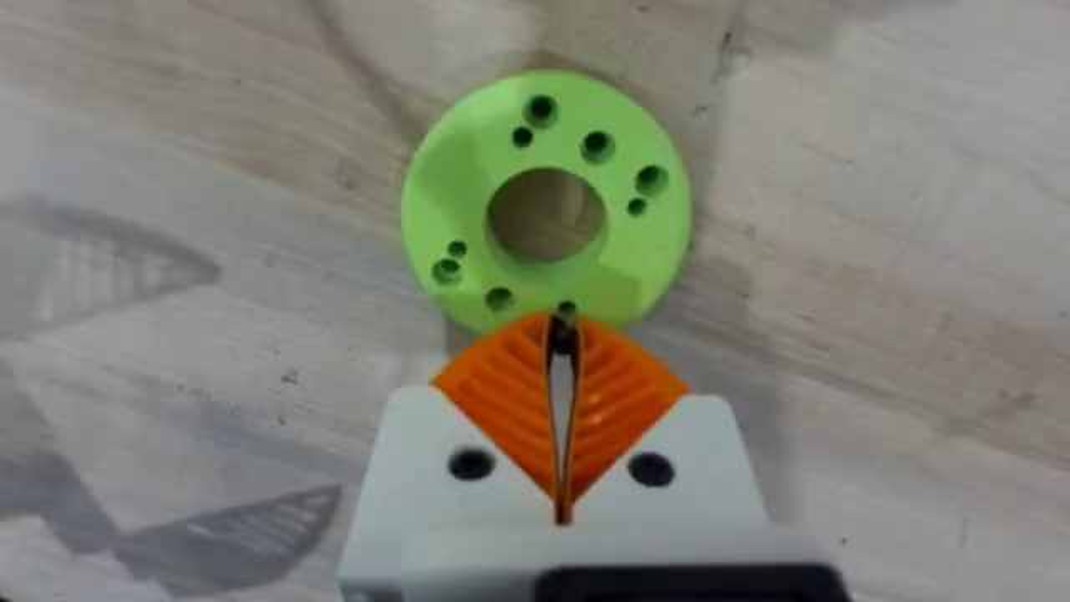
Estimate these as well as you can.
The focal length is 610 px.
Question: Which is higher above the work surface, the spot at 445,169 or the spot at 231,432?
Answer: spot at 445,169

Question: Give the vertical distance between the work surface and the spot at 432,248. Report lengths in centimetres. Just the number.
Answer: 2.6

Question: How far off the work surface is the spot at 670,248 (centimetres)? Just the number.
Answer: 1.8

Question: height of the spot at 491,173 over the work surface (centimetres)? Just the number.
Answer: 2.1

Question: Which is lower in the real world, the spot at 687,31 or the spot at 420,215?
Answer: spot at 687,31

